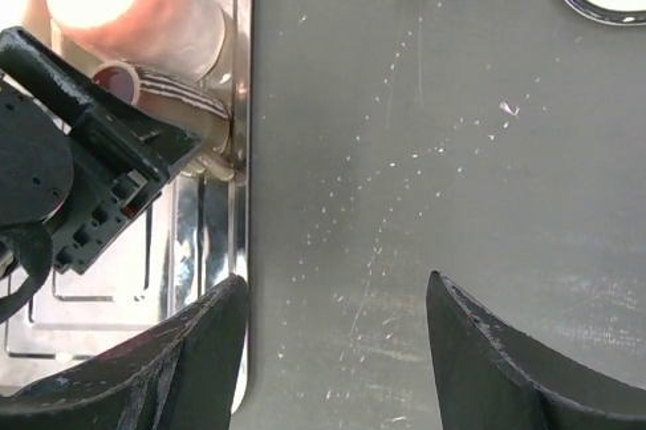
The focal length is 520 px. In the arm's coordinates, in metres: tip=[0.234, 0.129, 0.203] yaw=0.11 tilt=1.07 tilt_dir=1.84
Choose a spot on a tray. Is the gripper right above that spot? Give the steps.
Tray: pixel (186, 244)
Where the gripper would land: (423, 299)
Error right in the picture ≈ -0.172 m
Error up in the picture ≈ 0.040 m
Picture right, in the arm's axes = (cos(yaw), sin(yaw)) = (cos(0.11), sin(0.11)) = (0.994, 0.110)
Picture up, in the arm's axes = (-sin(yaw), cos(yaw)) = (-0.110, 0.994)
Move = error right * picture right + error up * picture up = -0.172 * (0.994, 0.110) + 0.040 * (-0.110, 0.994) = (-0.175, 0.021) m
Goal = tip + move = (0.234, 0.129) + (-0.175, 0.021) = (0.059, 0.150) m
Distance to move = sqrt((-0.175)^2 + 0.021^2) = 0.176 m
Lined up (within 0.02 m)? 0.176 >= 0.02, so no
